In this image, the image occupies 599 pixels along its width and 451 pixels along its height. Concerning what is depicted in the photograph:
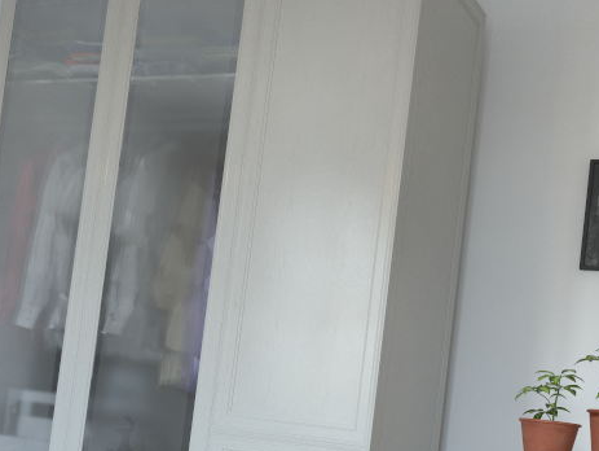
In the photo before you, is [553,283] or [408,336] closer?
[408,336]

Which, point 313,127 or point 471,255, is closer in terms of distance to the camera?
point 313,127

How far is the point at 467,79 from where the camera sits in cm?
363

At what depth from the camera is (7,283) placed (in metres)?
6.11

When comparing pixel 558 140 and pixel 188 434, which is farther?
pixel 188 434

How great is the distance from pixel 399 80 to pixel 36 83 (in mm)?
3809

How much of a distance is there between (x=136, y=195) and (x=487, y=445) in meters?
3.23

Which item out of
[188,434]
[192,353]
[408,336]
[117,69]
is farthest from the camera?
[188,434]

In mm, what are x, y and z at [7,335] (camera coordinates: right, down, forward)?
(-1572, 583, 6065)

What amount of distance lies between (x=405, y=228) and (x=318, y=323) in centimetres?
35

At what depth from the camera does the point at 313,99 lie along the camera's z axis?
128 inches

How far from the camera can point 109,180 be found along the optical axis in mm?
3473

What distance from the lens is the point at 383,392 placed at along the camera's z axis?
10.0 ft

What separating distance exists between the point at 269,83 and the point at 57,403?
3.71 feet

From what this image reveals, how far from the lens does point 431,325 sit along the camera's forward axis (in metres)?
3.42

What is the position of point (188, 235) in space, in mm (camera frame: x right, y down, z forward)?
(-587, 51, 6057)

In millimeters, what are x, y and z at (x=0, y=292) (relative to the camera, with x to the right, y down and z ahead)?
(-1613, 355, 6109)

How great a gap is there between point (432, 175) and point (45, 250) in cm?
321

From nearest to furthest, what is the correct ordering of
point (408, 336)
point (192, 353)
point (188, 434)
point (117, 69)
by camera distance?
point (408, 336), point (117, 69), point (192, 353), point (188, 434)

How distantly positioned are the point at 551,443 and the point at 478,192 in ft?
3.39

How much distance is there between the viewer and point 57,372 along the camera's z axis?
263 inches

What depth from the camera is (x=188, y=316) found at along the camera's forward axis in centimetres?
579

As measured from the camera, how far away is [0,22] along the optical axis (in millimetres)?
3770
